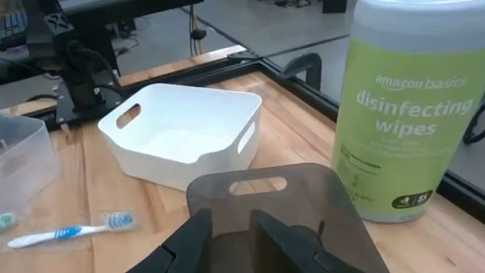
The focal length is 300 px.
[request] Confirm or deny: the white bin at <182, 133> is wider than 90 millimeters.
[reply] Yes
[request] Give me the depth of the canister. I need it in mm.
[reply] 230 millimeters
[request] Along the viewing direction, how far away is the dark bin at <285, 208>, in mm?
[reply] 318 millimeters
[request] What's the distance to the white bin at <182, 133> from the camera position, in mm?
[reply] 496 millimeters
